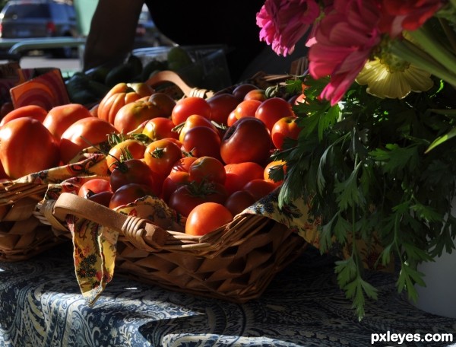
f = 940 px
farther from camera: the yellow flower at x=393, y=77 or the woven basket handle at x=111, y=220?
the woven basket handle
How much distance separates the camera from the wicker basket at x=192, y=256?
roughly 973 mm
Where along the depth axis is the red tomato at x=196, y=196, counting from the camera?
roughly 1059 mm
